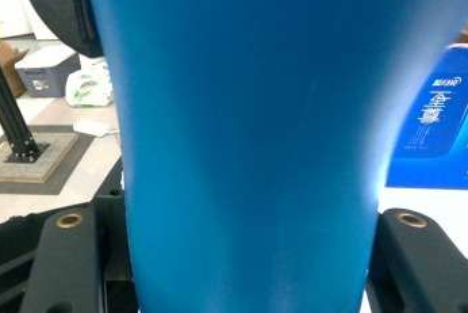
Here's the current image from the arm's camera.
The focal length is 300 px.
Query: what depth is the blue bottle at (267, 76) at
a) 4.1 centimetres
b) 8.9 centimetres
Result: a
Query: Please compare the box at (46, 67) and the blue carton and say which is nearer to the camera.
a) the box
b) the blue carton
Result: b
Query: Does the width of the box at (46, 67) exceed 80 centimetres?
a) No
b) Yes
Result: a
